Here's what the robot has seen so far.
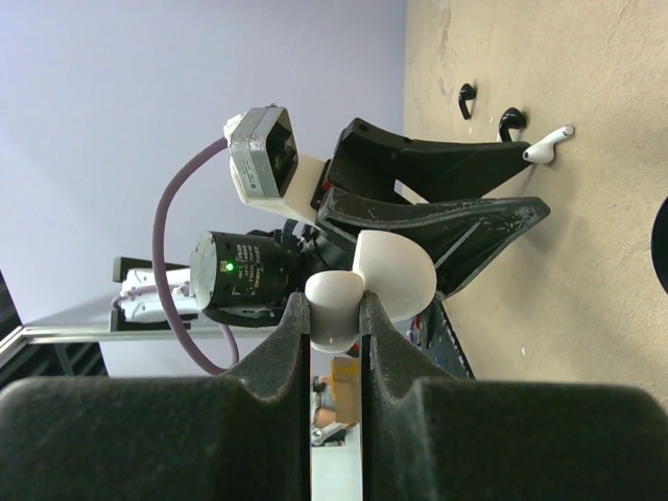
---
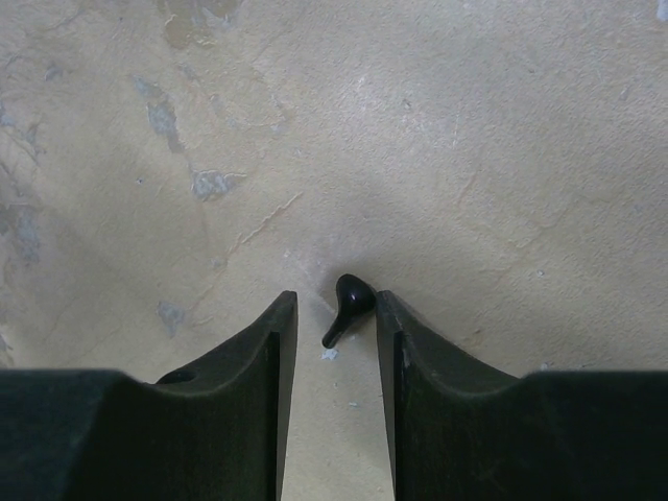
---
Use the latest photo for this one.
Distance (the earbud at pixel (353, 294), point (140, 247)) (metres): 0.114
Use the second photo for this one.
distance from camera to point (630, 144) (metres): 0.115
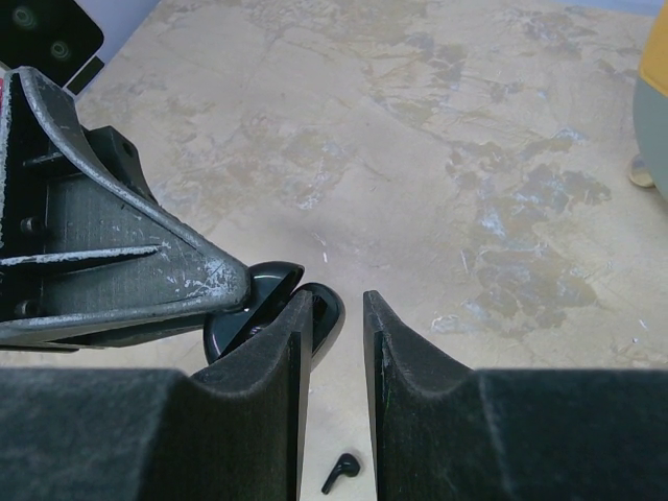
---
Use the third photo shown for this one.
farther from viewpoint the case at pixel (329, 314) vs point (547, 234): point (547, 234)
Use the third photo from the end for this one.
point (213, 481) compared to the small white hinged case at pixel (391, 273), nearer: point (213, 481)
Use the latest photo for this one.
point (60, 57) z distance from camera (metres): 0.186
